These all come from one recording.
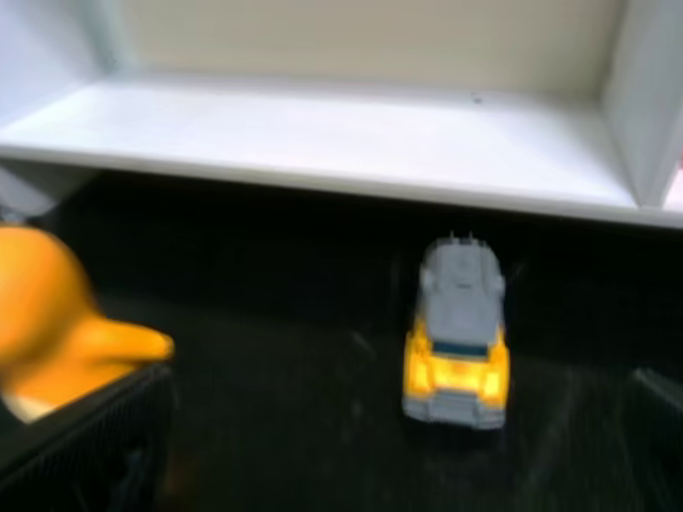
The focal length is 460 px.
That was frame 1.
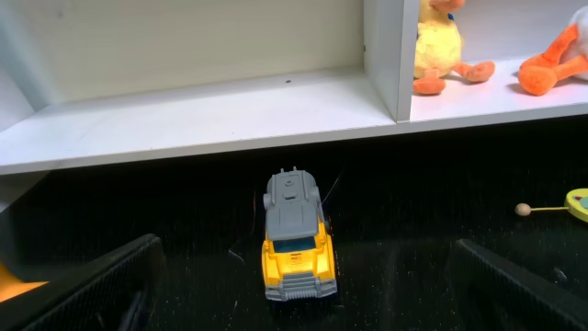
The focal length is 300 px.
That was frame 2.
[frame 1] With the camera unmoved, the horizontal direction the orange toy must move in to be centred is right.
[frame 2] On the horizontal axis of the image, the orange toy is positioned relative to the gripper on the right.
